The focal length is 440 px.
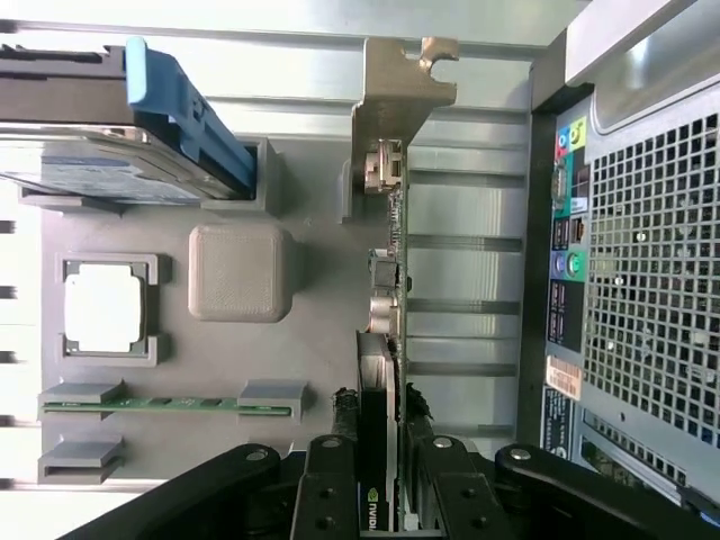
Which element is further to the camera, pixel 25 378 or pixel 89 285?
pixel 25 378

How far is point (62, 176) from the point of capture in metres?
0.178

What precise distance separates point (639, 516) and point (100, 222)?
28.2cm

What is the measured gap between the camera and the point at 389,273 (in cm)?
15.1

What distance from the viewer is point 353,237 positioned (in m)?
0.269

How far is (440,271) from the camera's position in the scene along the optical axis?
10.91 inches

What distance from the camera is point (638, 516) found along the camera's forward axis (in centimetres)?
7.8

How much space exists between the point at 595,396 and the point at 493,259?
0.327 feet

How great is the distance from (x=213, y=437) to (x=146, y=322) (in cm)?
8.0

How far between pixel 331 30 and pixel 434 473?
0.863ft

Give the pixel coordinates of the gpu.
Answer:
[384,282]

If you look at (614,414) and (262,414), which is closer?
(614,414)

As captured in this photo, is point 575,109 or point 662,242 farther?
point 575,109

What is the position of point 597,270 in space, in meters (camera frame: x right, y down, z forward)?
(0.115, -0.002, 0.212)

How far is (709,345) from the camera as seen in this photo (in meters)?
0.147

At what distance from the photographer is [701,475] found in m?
0.148

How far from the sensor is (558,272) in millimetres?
250

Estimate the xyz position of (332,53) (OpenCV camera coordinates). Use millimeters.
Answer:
(-16, -136, 270)
